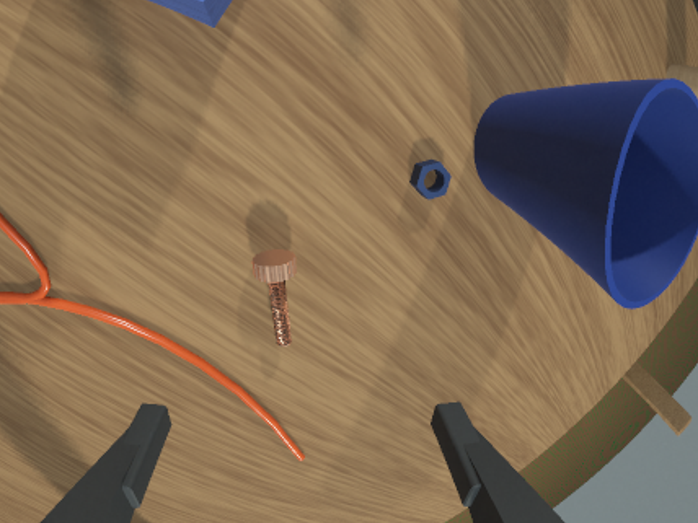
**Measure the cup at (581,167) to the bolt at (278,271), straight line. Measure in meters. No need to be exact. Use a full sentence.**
The vector from the cup at (581,167) to the bolt at (278,271) has a length of 0.12 m.

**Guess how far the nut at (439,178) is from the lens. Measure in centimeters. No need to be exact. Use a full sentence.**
The camera sees the nut at (439,178) at a depth of 17 cm.

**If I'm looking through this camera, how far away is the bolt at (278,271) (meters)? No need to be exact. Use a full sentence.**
Looking through the camera, the bolt at (278,271) is about 0.15 m away.

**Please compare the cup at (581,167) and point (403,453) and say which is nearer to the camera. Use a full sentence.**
The cup at (581,167) and point (403,453) differ in depth, and the closer of them is the cup at (581,167).

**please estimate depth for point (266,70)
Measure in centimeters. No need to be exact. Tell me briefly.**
Point (266,70) appears at a camera distance of 13 cm.

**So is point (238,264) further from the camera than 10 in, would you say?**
no

